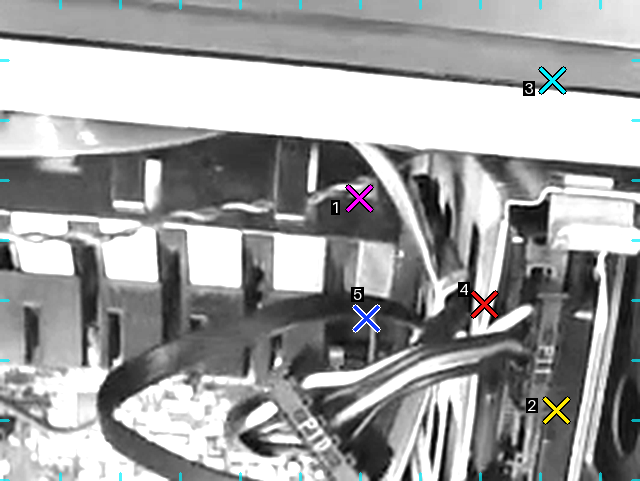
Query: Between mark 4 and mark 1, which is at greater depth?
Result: mark 1
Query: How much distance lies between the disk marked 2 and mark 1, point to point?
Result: 2.8 in
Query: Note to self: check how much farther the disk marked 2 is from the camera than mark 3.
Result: 1.4 in
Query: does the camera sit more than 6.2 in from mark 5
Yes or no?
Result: yes
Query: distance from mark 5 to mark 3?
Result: 4.1 in
